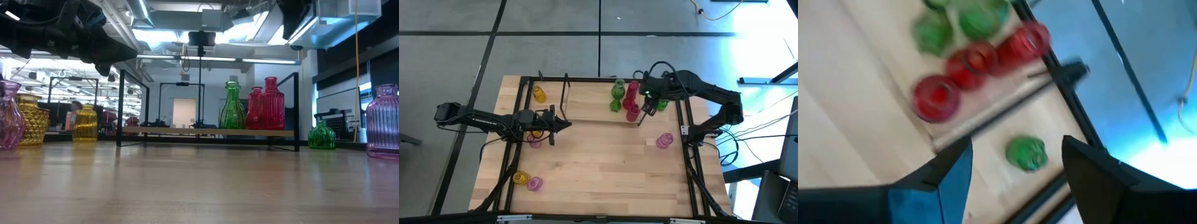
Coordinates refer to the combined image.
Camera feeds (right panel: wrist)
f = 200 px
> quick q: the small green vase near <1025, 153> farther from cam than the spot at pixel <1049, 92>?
no
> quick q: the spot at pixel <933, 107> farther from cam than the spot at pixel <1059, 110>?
no
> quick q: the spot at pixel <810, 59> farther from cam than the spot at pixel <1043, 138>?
no
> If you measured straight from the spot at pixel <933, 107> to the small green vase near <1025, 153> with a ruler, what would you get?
about 0.180m
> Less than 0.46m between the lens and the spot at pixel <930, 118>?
yes
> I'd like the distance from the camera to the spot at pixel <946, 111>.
about 0.301m
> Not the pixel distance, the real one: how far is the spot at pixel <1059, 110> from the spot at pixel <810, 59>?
about 0.452m
